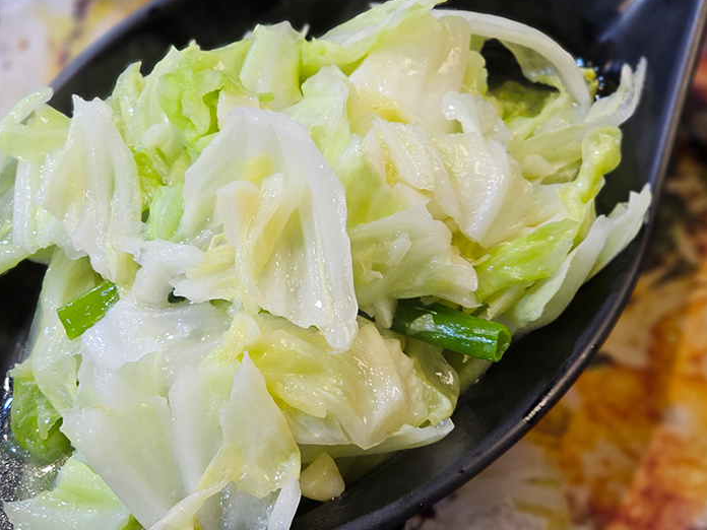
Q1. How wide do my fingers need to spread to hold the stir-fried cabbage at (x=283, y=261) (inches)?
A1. 3.7

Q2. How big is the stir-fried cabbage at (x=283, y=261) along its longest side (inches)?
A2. 5.9

